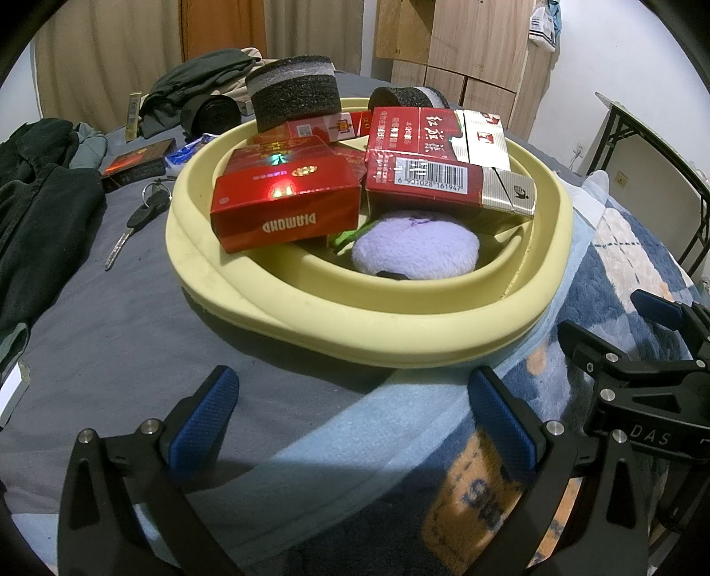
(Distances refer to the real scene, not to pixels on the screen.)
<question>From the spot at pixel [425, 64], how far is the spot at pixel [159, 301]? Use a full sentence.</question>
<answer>The vector from the spot at pixel [425, 64] to the spot at pixel [159, 301] has a length of 210.3 centimeters.</answer>
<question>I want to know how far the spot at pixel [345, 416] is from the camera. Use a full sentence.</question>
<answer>The z-distance from the camera to the spot at pixel [345, 416] is 8.9 centimeters.</answer>
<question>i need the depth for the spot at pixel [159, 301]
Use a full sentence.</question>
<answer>The image puts the spot at pixel [159, 301] at a depth of 12.4 centimeters.</answer>
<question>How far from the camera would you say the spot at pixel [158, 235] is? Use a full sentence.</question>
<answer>In this image, the depth of the spot at pixel [158, 235] is roughly 15.6 centimeters.</answer>
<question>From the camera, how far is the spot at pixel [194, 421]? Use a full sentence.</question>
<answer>In this image, the depth of the spot at pixel [194, 421] is roughly 6.9 centimeters.</answer>
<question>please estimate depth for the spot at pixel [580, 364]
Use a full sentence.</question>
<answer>Seen from the camera, the spot at pixel [580, 364] lies at a depth of 9.3 centimeters.</answer>
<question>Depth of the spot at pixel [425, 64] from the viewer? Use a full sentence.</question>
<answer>Measured from the camera, the spot at pixel [425, 64] is 135.0 centimeters away.</answer>
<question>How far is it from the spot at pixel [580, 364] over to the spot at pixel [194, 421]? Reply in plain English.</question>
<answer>Straight-line distance, the spot at pixel [580, 364] to the spot at pixel [194, 421]: 16.3 centimeters.</answer>
